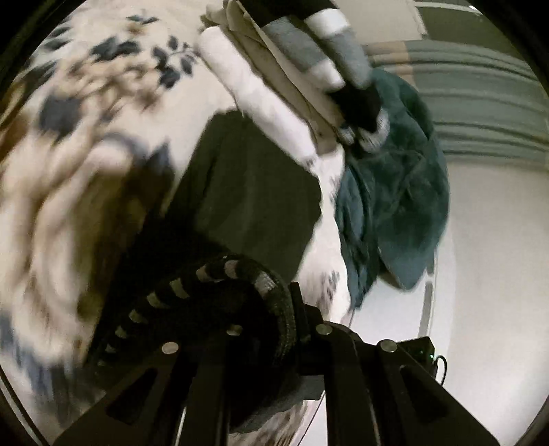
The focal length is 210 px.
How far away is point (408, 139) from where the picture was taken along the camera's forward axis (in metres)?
0.624

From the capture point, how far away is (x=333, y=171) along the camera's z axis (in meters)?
0.452

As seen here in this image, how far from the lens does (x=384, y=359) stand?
0.201 feet

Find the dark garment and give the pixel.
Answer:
(254, 192)

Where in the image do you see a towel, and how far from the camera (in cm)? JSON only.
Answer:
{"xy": [395, 192], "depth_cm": 65.7}

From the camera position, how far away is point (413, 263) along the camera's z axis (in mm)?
701

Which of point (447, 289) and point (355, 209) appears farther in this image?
point (447, 289)

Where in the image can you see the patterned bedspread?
[103,113]

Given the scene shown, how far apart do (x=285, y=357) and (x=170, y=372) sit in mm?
47

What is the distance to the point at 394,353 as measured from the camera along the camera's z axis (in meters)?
0.064

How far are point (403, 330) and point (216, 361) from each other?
2.989 ft

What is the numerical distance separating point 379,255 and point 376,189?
237 mm

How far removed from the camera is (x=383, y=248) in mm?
665

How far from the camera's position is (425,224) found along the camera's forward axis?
0.668 meters

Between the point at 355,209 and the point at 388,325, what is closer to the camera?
the point at 355,209

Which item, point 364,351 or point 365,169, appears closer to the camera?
point 364,351

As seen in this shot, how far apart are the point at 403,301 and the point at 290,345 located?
2.988ft

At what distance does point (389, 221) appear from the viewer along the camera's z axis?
25.73 inches

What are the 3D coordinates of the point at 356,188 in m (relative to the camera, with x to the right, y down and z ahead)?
(0.221, -0.126, 0.534)

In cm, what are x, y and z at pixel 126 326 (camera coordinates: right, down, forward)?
(-10.3, 6.4, 11.2)
